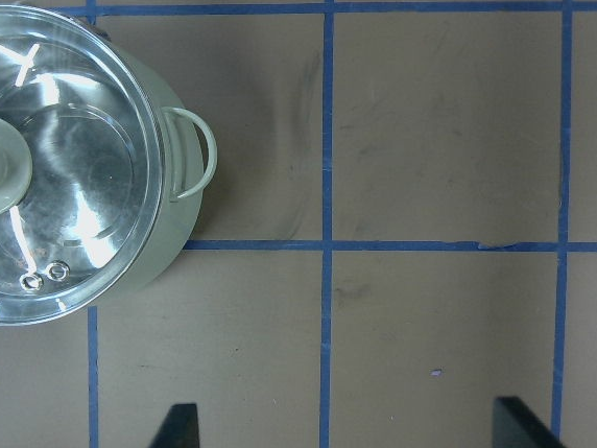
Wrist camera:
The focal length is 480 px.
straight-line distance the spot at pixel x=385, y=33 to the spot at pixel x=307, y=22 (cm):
8
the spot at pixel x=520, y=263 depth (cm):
48
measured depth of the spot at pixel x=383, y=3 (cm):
48
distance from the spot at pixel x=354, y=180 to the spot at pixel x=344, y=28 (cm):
15
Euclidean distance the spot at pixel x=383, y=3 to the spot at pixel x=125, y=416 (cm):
50
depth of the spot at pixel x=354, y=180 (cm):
48
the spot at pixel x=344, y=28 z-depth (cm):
48
